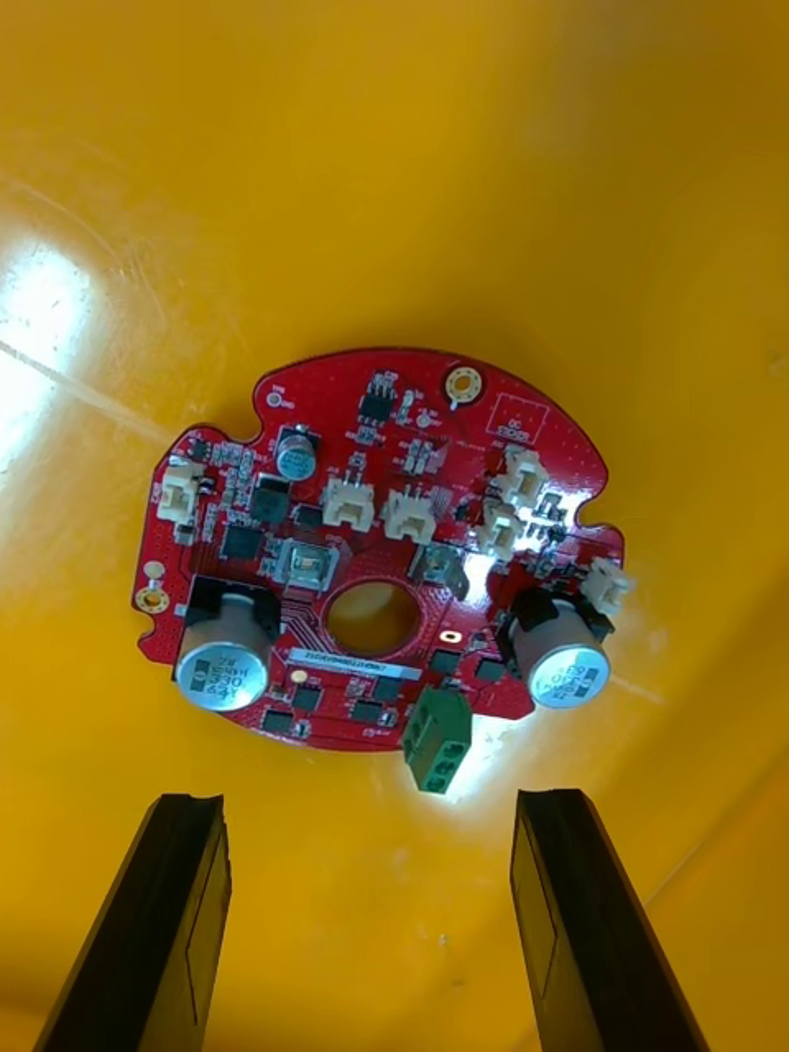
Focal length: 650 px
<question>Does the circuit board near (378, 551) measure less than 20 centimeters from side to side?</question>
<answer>yep</answer>
